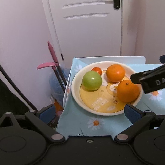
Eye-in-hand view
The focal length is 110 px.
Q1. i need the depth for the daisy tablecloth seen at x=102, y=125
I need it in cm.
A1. ~25.7 cm.

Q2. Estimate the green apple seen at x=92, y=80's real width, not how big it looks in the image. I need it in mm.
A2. ~56 mm.

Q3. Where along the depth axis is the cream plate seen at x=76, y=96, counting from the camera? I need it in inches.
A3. ~11.4 in.

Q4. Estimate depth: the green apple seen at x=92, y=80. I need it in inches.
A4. ~11.9 in.

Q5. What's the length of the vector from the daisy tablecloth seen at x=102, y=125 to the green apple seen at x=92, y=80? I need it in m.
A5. ~0.123 m.

